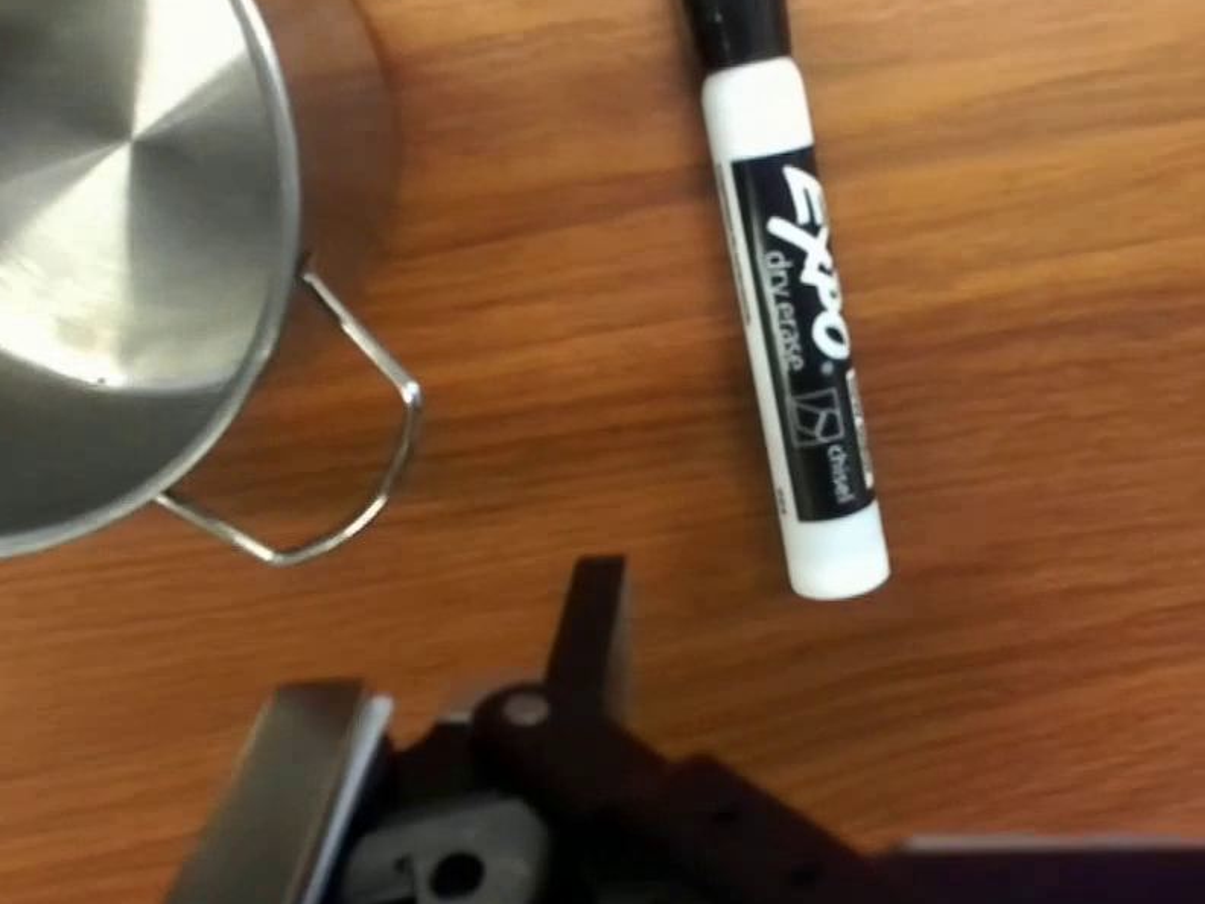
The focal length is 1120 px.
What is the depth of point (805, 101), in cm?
19.1
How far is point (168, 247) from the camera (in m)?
0.198
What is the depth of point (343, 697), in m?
0.113
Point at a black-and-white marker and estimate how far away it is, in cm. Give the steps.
Location: (798, 323)
Edges: (732, 261), (831, 244)
Apparent span = sqrt((831 - 732)^2 + (261 - 244)^2) = 100 px
Real span: about 1.7 cm
Depth = focal length * real span / apparent span = 1120 * 1.7 / 100 = 19.0 cm
